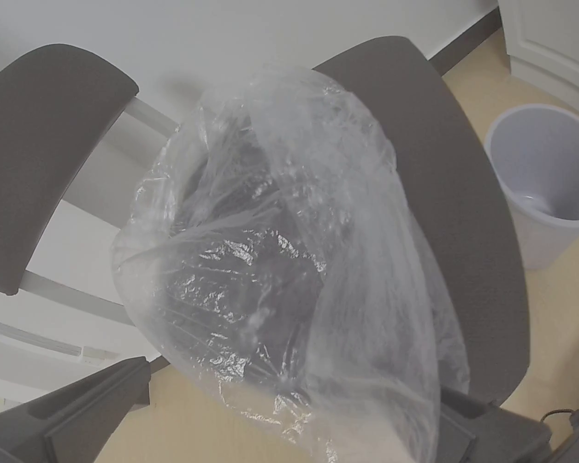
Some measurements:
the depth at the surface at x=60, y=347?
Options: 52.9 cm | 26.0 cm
52.9 cm
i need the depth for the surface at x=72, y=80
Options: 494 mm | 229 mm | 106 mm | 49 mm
229 mm
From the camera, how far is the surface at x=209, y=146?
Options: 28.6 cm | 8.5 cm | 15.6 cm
28.6 cm
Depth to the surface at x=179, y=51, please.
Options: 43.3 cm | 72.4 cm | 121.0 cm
43.3 cm
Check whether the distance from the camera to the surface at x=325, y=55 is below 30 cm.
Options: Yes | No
No
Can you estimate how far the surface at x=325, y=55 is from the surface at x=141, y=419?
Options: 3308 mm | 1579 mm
1579 mm
